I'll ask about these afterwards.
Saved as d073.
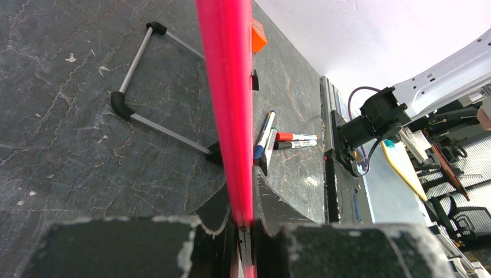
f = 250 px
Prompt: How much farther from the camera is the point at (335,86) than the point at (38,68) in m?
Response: 0.665 meters

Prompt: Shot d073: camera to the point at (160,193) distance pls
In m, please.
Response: 0.204 meters

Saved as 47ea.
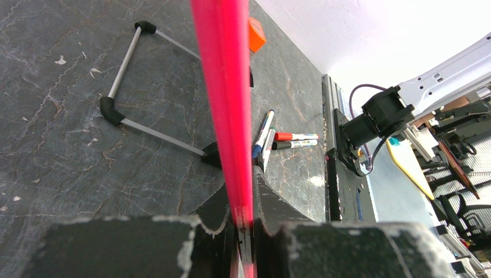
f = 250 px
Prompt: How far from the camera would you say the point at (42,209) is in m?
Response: 0.149 meters

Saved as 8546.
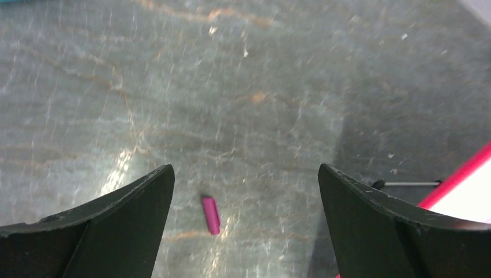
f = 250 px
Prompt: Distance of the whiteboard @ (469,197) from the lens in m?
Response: 0.175 meters

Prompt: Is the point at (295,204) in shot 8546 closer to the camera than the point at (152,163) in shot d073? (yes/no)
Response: No

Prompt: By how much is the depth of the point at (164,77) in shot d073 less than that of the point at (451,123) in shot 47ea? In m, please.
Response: 2.267 meters

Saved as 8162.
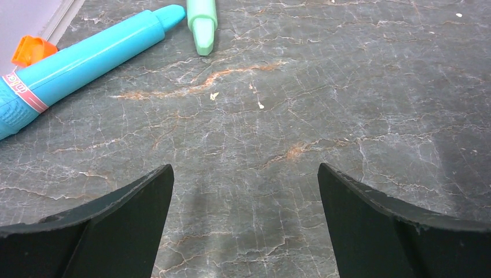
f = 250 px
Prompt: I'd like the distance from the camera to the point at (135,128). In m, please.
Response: 0.230 meters

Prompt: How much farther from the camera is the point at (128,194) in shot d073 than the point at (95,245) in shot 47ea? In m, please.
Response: 0.153 meters

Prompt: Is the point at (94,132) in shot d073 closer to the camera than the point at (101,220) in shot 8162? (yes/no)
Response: No

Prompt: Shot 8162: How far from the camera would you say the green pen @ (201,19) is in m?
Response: 0.259 meters

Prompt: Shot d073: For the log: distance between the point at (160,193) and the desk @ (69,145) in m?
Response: 0.073 meters

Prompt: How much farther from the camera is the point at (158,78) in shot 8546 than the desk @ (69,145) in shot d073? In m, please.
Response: 0.101 meters

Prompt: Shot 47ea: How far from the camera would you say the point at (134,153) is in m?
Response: 0.208 meters

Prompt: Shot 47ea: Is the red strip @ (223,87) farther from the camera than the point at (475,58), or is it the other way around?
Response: The point at (475,58)

